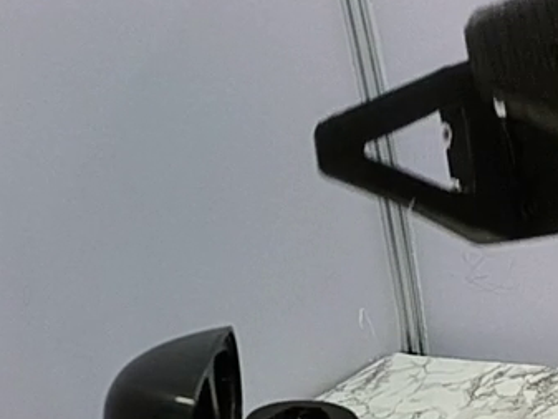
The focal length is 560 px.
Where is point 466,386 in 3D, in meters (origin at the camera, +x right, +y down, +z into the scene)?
(0.259, 0.243, 0.717)

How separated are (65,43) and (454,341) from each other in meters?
0.76

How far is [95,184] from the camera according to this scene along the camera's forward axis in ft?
2.05

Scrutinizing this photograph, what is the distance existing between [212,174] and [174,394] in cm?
66.8

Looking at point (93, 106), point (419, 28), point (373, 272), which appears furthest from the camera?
point (373, 272)

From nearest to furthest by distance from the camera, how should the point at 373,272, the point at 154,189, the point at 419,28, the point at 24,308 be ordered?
1. the point at 24,308
2. the point at 154,189
3. the point at 419,28
4. the point at 373,272

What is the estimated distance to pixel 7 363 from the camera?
536 millimetres

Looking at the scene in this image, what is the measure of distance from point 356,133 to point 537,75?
0.245ft

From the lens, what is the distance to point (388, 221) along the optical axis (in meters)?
0.94

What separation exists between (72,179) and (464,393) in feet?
1.86

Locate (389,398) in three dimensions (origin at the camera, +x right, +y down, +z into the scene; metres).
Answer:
(0.154, 0.263, 0.740)

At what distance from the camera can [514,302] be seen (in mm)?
810

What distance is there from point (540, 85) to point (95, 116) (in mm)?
610

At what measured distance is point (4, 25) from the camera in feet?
1.84

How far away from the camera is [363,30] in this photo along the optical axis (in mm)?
921

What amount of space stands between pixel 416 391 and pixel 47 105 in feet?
2.00

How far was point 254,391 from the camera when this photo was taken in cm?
73.9

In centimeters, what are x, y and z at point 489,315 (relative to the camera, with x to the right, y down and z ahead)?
(34.0, 16.9, 84.9)

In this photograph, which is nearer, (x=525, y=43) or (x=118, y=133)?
(x=525, y=43)

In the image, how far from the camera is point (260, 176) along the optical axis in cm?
78.2

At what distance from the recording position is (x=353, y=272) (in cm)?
88.7

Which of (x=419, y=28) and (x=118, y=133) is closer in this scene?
(x=118, y=133)

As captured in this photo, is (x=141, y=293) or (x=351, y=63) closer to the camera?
(x=141, y=293)
